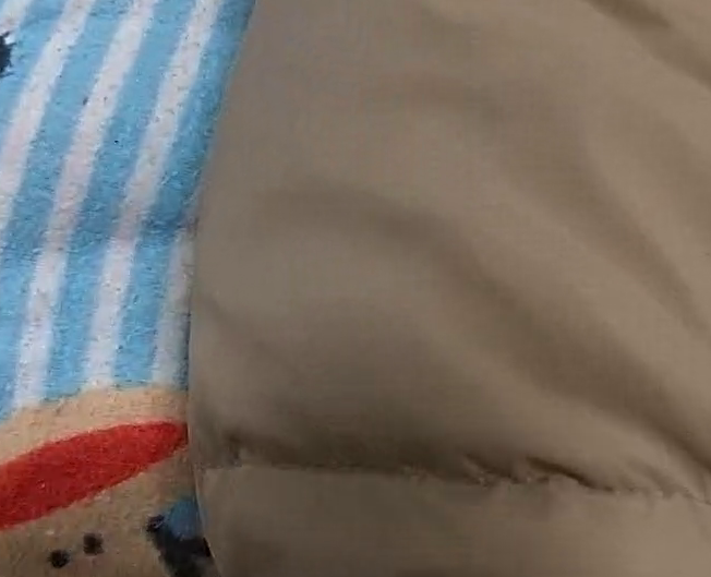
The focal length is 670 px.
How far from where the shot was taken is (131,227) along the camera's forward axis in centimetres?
13.7

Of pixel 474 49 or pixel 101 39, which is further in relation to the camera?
pixel 101 39

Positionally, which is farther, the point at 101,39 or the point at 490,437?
the point at 101,39

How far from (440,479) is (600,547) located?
18 mm

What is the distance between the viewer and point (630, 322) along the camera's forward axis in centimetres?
6.2

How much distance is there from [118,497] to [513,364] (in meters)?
0.10

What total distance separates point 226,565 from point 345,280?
0.04 metres

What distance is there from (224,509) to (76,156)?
0.275 ft

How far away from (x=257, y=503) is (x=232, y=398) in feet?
0.04

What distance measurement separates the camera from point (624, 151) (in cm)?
6.7

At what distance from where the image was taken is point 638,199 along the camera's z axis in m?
0.07

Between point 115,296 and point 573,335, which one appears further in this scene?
point 115,296

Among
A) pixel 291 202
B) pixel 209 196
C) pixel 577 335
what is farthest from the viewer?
pixel 209 196

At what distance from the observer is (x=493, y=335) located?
2.55 inches

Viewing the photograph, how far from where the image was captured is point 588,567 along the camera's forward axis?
0.190 ft

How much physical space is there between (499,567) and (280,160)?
0.06m

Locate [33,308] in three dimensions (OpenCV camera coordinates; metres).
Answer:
(-0.066, 0.000, 0.127)

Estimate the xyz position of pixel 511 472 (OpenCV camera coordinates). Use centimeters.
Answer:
(1.5, 1.8, 6.3)

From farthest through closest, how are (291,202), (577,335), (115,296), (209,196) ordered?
(115,296) → (209,196) → (291,202) → (577,335)

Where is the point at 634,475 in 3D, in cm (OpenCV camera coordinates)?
(2.7, 1.8, 6.0)

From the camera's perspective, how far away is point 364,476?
2.82 inches

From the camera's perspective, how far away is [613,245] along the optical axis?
6.5cm

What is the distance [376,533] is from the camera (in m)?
0.07
